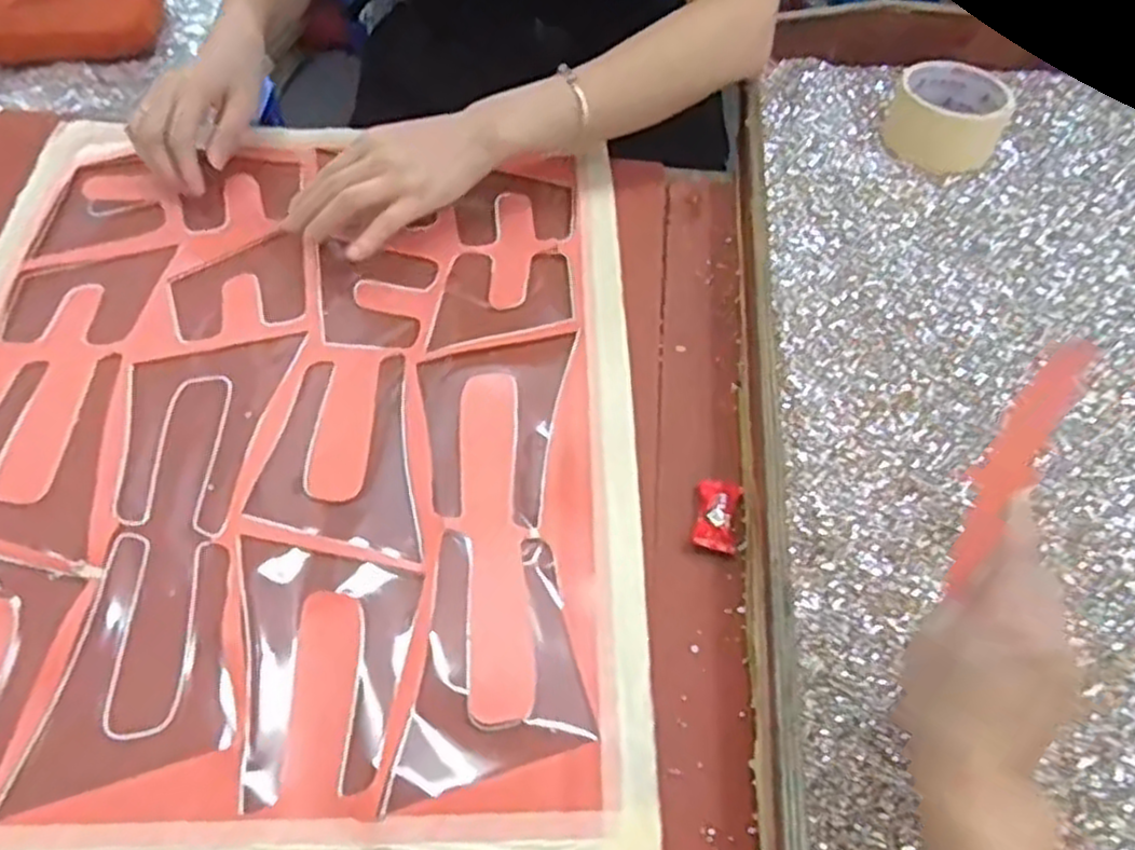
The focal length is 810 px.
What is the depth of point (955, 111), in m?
0.67
